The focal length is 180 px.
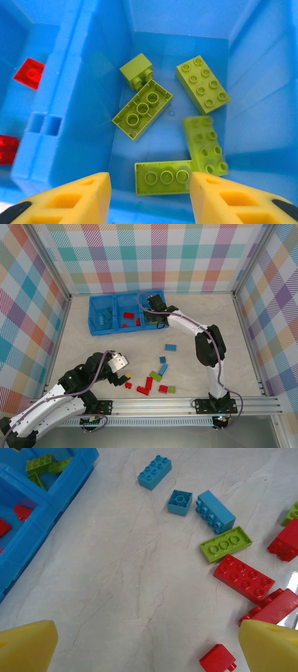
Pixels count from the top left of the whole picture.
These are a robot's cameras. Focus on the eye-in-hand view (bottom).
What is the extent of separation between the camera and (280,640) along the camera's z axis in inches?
2.65

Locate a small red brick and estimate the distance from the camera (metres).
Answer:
(217, 659), 0.187 metres

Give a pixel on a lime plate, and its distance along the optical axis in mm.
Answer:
[226,543], 260 mm

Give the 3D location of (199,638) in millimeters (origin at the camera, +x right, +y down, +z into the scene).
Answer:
(66, 97, 226)

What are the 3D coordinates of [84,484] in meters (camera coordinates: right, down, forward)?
(-0.131, -0.162, 0.385)

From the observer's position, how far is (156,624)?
0.244 m

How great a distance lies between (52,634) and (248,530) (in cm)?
27.9

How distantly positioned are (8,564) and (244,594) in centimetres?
34.4

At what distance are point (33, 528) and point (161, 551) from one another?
0.215 meters

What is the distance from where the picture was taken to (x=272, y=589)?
0.231 meters

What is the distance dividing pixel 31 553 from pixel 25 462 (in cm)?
29.0

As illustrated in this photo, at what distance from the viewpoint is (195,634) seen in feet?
0.752

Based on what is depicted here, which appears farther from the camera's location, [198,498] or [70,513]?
[70,513]

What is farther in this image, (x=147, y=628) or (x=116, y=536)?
(x=116, y=536)

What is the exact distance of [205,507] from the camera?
0.267m

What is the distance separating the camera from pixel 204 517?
0.280 metres

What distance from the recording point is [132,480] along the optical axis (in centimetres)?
35.9

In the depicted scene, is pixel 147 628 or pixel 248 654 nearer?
pixel 248 654

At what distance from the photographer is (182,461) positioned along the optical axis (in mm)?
352
